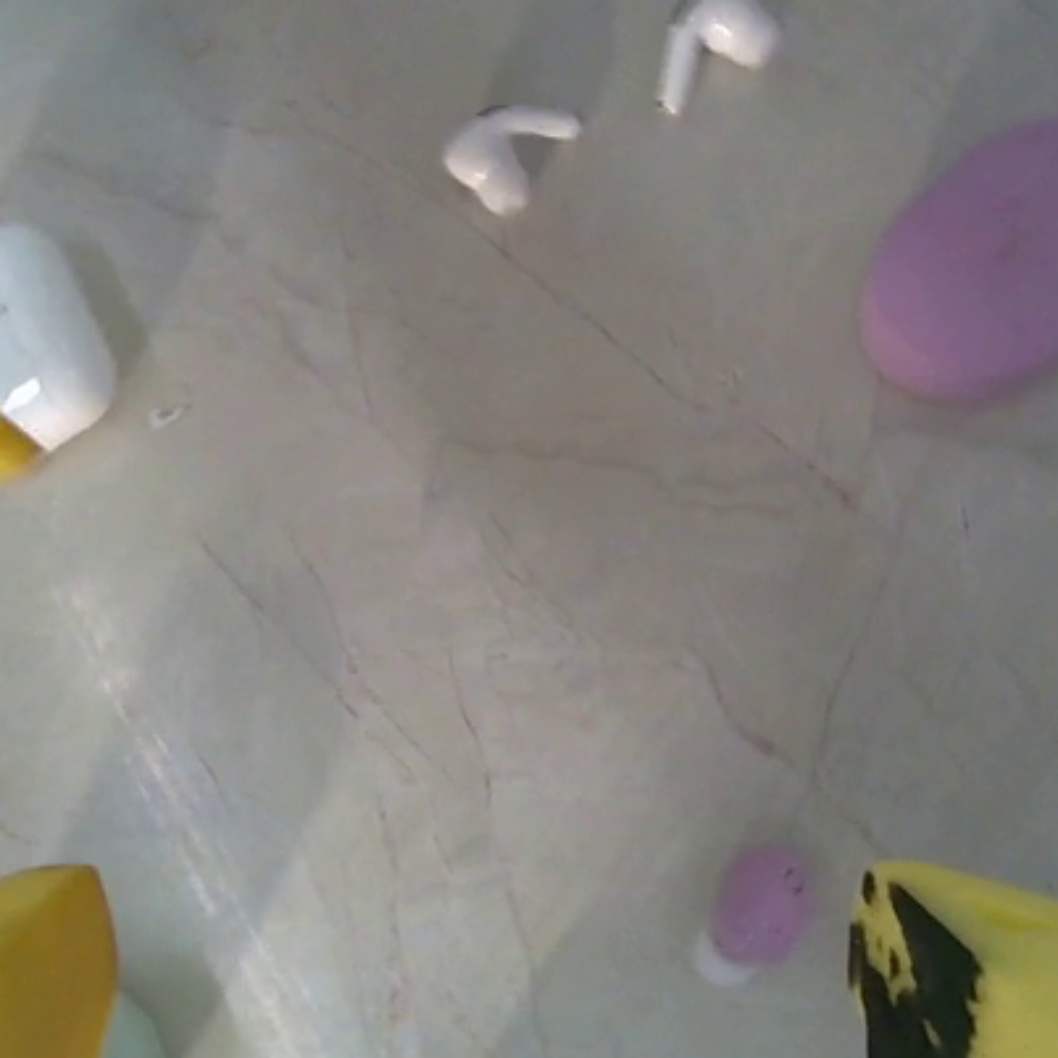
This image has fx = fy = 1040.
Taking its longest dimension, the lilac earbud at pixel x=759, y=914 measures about three centimetres.
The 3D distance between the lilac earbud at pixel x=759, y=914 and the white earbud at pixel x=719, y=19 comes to nineteen centimetres.
